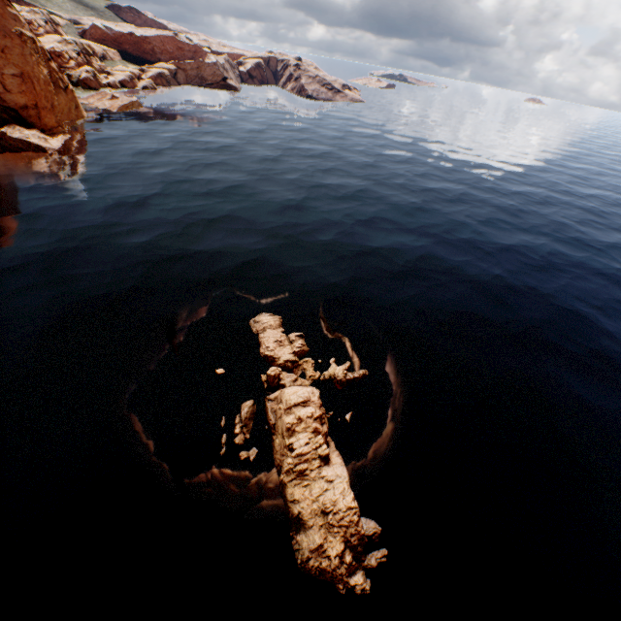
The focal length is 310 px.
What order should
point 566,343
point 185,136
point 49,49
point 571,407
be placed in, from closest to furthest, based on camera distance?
point 571,407 < point 566,343 < point 185,136 < point 49,49

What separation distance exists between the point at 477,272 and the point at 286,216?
2396 centimetres

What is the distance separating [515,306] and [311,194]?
30787 mm

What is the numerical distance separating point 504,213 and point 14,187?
68.4 metres

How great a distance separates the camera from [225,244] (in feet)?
109

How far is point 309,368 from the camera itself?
72.2 ft

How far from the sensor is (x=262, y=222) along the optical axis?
38000mm

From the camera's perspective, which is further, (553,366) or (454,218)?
(454,218)

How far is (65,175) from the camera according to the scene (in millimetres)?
40812

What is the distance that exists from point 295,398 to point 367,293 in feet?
51.0

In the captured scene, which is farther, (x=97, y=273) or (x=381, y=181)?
(x=381, y=181)

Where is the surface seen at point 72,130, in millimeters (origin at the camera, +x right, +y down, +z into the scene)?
(-41932, -31684, 54656)

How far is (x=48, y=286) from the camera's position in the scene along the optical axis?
82.1 ft

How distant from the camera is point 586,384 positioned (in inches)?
967

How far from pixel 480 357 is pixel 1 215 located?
47.9 m

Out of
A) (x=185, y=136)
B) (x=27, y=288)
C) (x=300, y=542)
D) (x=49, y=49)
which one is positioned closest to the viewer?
(x=300, y=542)

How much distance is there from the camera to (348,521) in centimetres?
1434

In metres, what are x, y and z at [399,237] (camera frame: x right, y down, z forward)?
(11.38, -9.39, 39.81)

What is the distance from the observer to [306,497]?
49.2 ft

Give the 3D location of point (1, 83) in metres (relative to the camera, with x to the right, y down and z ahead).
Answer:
(-45.54, -33.38, 45.75)

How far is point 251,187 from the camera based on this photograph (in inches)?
1801

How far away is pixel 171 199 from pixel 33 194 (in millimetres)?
14810

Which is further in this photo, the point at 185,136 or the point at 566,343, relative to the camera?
the point at 185,136
